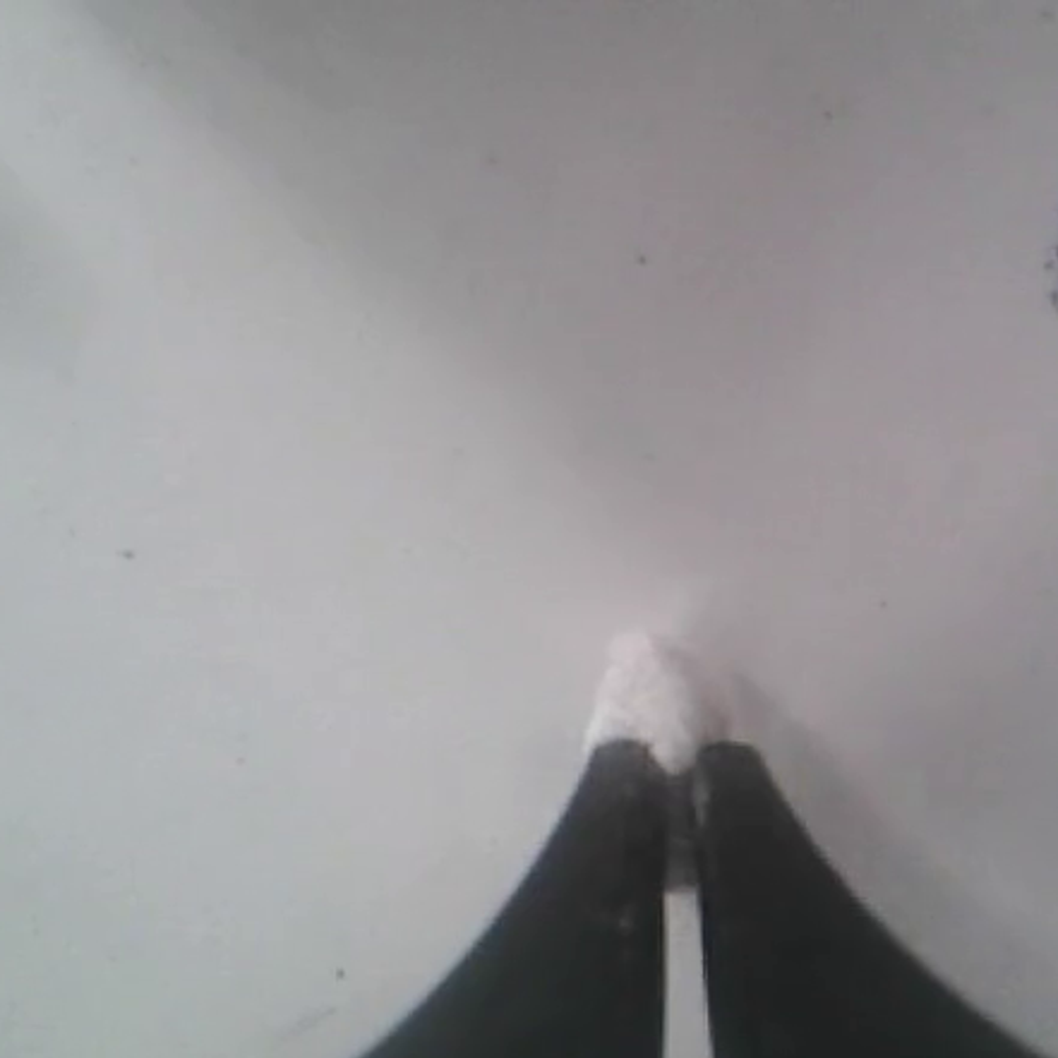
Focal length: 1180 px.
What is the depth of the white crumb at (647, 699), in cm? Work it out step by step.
Actual size ≈ 1.4 cm
Edge pixels: (598, 686), (725, 720)
Size in the image = √((725 − 598)² + (720 − 686)²) = 131 px
Depth = focal length × actual size / size in the image = 1180 × 1.4 / 131 = 12.6 cm
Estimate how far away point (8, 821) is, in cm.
13.8
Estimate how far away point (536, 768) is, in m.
0.133
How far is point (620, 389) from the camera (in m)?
0.124
